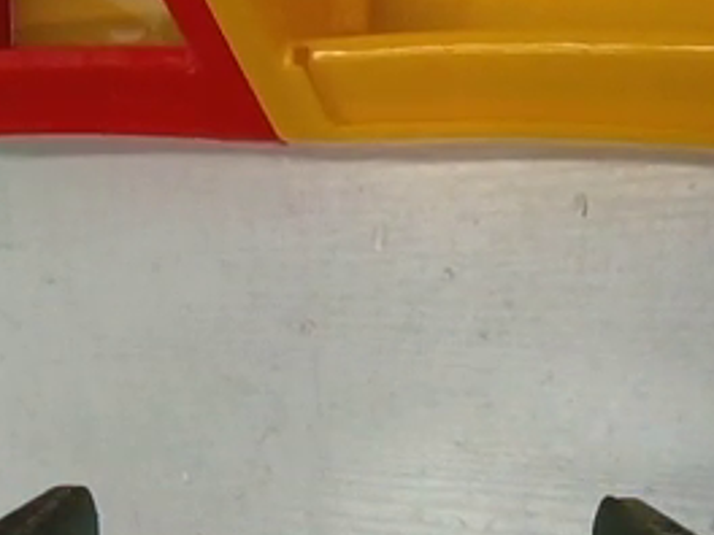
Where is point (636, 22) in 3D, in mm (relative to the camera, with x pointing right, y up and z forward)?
(63, 55, 247)

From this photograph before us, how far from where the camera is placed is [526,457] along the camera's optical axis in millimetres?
264

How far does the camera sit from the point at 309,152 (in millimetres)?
288

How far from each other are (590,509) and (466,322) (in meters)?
0.056

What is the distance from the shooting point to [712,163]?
0.242m

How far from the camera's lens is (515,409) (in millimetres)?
265

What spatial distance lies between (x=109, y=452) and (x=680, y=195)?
0.184 metres

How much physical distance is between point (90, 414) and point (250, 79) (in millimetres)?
135

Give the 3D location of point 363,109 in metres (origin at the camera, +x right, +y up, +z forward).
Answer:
(0.002, 0.034, 0.238)

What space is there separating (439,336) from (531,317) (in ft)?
0.082

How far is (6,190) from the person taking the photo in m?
0.336

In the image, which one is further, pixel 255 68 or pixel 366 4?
pixel 366 4

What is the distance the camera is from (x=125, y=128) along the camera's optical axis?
0.275 metres

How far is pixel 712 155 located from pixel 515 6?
0.191 ft

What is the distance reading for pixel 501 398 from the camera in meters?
0.266

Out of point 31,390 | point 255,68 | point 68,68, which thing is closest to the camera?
point 255,68

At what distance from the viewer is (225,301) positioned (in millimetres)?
302

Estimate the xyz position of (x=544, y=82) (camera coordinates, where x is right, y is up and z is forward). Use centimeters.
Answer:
(3.8, 3.6, 21.7)

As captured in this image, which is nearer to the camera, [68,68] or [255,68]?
[255,68]

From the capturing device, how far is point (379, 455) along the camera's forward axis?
0.926 feet

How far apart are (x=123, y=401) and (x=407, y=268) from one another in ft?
0.336

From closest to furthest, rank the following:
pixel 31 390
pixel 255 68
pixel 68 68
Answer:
1. pixel 255 68
2. pixel 68 68
3. pixel 31 390
